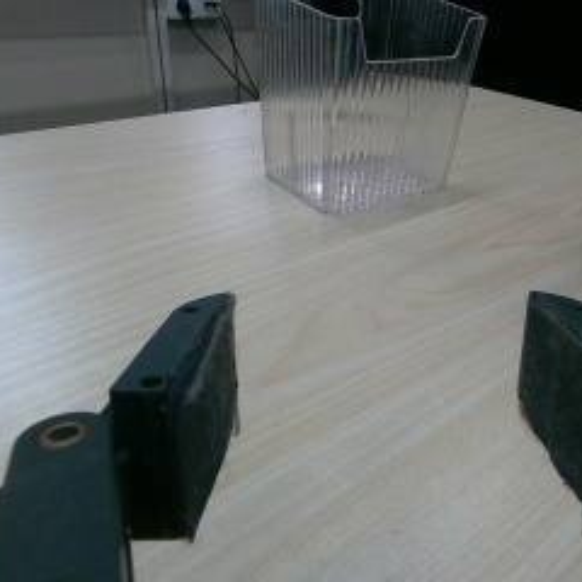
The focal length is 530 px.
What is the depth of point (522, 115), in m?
0.55
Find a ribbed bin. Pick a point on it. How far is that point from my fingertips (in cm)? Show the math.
Where the fingertips would meet: at (381, 326), depth ≈ 11.4 cm
Ribbed bin: at (367, 73), depth ≈ 27.1 cm
Ahead = object depth − fingertip depth = 27.1 − 11.4 = 15.7 cm
Right of the fingertips ≈ 0.6 cm
Down from the fingertips ≈ -12.0 cm
Distance = √(ahead² + right² + down²) = √(15.7² + 0.6² + (-12.0)²) = 19.8 cm
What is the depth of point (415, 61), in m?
0.28
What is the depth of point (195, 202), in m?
0.32
